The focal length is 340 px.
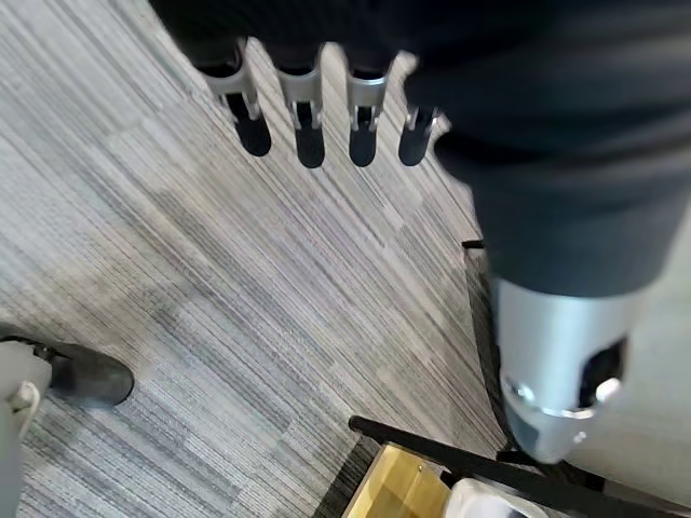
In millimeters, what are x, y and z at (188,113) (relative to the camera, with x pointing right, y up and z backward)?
(-297, 300, -620)

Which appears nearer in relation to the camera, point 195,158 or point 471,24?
point 471,24

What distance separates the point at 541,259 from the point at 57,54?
30.34 inches

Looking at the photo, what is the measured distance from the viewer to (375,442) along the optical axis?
70.5 centimetres

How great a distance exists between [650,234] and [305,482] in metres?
0.685

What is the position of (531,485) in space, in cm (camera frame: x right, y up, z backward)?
(20.9, -24.0, -39.6)

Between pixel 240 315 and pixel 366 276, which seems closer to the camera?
pixel 240 315

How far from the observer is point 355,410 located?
2.282ft

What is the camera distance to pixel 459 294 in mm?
920

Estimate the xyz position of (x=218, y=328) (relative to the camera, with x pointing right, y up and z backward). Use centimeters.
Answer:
(-23.0, -8.6, -58.6)

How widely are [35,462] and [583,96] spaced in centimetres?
65.6

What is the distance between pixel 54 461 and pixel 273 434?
0.986 feet

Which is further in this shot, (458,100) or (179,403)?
(179,403)

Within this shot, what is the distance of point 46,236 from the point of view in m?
0.493

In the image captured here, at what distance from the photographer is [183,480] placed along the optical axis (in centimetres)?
52.6

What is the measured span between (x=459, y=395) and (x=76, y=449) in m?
0.758

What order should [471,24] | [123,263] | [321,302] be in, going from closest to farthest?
[471,24] → [123,263] → [321,302]

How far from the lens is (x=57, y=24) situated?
0.539 metres

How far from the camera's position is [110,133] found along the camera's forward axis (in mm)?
553

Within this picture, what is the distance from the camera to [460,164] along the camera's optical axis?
0.070 m

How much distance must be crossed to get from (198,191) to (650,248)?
0.653 meters

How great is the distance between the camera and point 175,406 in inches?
21.12

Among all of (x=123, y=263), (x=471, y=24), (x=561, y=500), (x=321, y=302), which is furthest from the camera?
(x=321, y=302)
